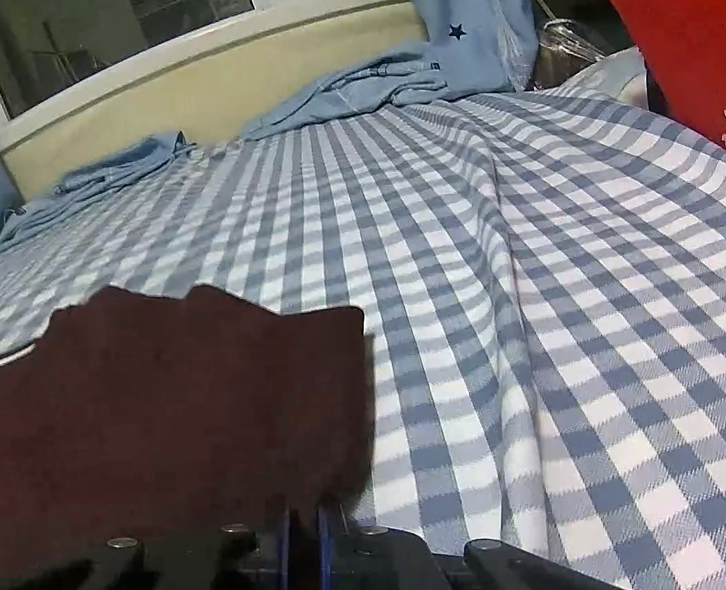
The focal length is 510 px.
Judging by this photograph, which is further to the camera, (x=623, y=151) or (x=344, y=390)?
(x=623, y=151)

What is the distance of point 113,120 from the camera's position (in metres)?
1.16

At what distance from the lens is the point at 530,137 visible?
0.52 metres

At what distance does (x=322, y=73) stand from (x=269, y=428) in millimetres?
1156

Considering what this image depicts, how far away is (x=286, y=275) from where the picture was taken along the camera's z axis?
0.37m

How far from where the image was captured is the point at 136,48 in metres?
1.19

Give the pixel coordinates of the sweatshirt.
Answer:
(131, 410)

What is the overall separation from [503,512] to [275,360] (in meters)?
0.12

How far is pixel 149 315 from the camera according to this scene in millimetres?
305

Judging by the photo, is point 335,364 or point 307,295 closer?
point 335,364

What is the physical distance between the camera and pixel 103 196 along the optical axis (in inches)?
41.27

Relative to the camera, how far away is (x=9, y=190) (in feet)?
3.58

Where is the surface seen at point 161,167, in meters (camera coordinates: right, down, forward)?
(-0.448, -0.304, 1.101)

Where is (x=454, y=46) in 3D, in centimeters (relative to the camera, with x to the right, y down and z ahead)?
(18.5, -48.9, 92.4)

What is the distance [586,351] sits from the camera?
0.21 metres

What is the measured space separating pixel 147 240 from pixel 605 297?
0.51 metres

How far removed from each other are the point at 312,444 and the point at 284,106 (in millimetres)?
1068

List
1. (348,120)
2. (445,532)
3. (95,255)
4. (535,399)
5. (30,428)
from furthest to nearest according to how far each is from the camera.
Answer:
1. (348,120)
2. (95,255)
3. (30,428)
4. (535,399)
5. (445,532)
